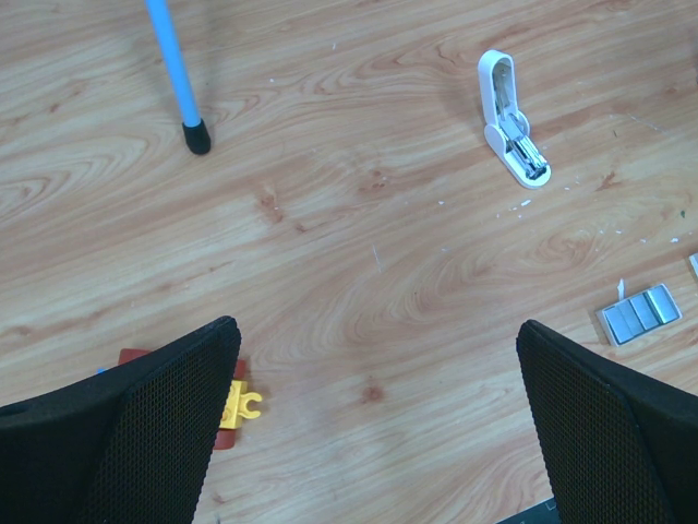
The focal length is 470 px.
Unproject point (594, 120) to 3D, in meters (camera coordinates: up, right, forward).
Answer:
(0.123, 0.215, 0.397)

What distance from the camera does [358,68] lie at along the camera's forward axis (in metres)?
0.418

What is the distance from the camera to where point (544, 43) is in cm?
41.8

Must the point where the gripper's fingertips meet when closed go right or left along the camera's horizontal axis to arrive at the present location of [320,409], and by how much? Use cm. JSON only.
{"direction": "left", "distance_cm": 3.0}

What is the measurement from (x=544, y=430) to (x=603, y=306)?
0.280 meters

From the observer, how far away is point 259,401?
352mm

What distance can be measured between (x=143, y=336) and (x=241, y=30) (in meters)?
0.281

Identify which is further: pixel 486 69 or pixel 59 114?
pixel 59 114

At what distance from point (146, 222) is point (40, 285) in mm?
93

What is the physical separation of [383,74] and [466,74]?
0.074 m

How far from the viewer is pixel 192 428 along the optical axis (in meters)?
0.115

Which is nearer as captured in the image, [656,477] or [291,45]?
[656,477]

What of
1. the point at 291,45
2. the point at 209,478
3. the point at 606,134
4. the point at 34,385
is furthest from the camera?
the point at 291,45

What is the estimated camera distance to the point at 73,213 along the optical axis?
1.296ft

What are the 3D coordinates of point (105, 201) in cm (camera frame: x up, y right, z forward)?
(4.9, -19.8, 39.6)

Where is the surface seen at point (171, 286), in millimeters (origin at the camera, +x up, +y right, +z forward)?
(-19, -138, 377)

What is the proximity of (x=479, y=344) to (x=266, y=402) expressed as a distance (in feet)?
0.544

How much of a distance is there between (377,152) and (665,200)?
245mm

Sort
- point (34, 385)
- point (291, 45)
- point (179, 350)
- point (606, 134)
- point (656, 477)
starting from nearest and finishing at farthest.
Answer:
point (656, 477) → point (179, 350) → point (34, 385) → point (606, 134) → point (291, 45)

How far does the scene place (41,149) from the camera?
410 millimetres

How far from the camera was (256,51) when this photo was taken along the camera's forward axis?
426mm

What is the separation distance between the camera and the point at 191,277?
37.8cm

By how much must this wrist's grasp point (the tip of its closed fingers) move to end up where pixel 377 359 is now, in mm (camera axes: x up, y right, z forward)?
(-54, 13, 207)

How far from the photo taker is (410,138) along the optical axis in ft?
1.311

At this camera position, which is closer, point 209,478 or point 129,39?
point 209,478

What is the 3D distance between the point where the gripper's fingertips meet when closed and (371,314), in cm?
21.7

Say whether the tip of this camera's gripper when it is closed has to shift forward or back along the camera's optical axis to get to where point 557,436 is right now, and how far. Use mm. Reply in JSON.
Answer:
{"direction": "back", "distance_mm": 37}
